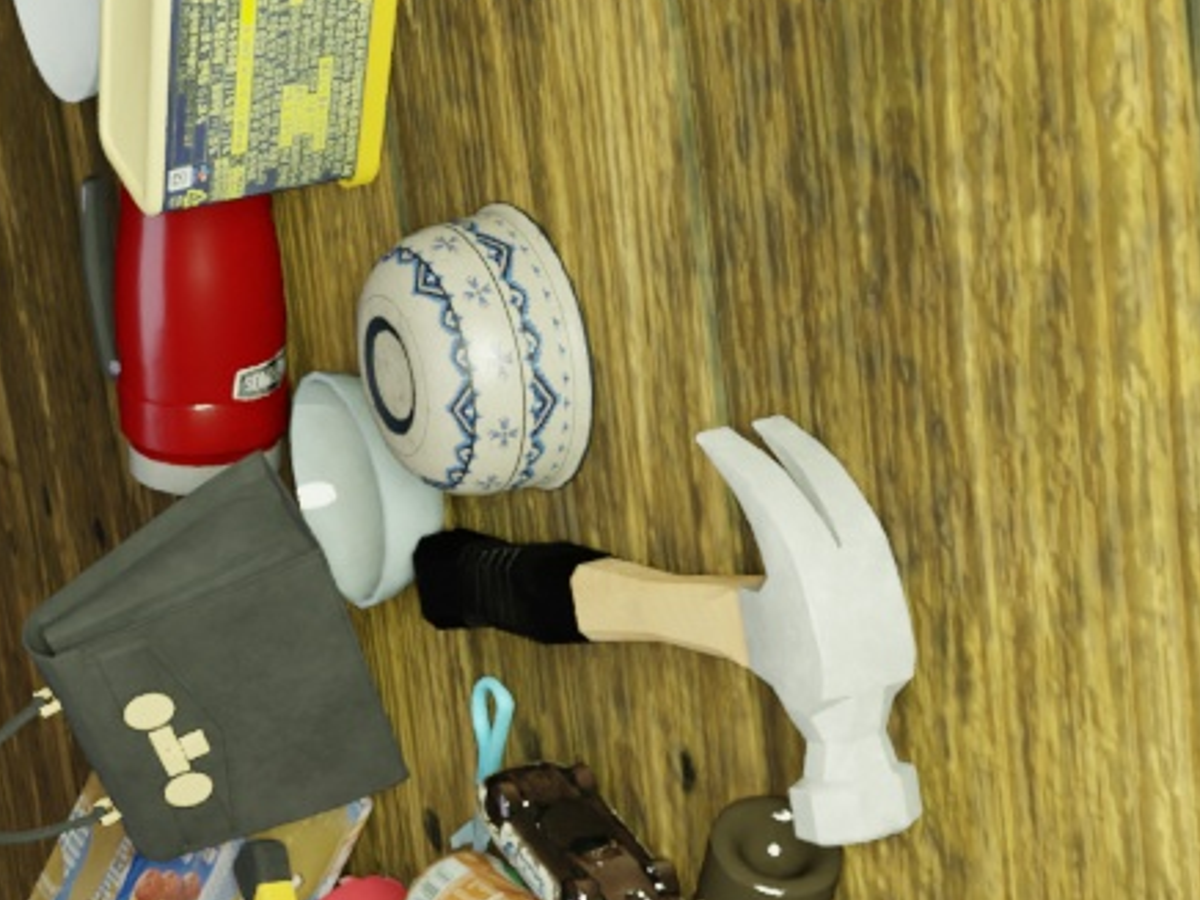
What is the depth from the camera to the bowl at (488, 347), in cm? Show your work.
Opposite edges: (494, 202), (494, 494)
Real size across the view ≈ 11.4 cm
Size in the image = 494 − 202 = 292 px
Focal length ≈ 2530 px
Depth = focal length × real size / size in the image = 2530 × 11.4 / 292 = 98.8 cm
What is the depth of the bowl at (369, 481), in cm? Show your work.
Opposite edges: (306, 374), (409, 584)
Real size across the view ≈ 10.4 cm
Size in the image = √((409 − 306)² + (584 − 374)²) = 234 px
Depth = focal length × real size / size in the image = 2530 × 10.4 / 234 = 112.4 cm
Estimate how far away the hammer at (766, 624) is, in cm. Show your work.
Opposite edges: (422, 537), (914, 823)
Real size across the view ≈ 20.9 cm
Size in the image = √((914 − 422)² + (823 − 537)²) = 569 px
Depth = focal length × real size / size in the image = 2530 × 20.9 / 569 = 92.9 cm
